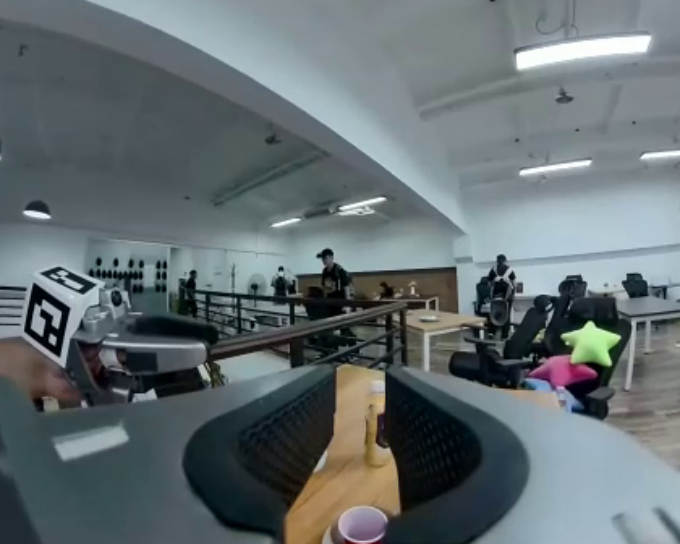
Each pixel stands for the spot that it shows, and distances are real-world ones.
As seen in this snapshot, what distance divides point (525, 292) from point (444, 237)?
2289mm

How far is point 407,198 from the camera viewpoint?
8.984 ft

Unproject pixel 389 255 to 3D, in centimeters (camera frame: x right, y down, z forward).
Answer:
(132.5, -45.2, 647.7)

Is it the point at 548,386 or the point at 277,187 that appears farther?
the point at 277,187

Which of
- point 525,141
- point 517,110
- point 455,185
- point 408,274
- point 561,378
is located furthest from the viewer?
point 408,274

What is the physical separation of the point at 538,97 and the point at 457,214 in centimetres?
246.7

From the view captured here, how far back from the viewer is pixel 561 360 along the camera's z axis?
107.6cm

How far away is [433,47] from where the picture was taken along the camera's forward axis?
1944 millimetres

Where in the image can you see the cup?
(361,531)

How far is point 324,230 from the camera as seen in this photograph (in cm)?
669.1

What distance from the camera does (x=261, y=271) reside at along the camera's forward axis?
6388 millimetres

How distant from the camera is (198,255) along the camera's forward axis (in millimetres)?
5899

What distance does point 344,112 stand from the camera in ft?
5.081

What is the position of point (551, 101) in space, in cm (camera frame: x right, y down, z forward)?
(297.1, -238.9, 226.2)

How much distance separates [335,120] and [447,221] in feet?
10.058

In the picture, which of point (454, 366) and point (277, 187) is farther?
point (277, 187)

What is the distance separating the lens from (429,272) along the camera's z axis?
5.942 m

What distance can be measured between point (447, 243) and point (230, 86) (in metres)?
5.637
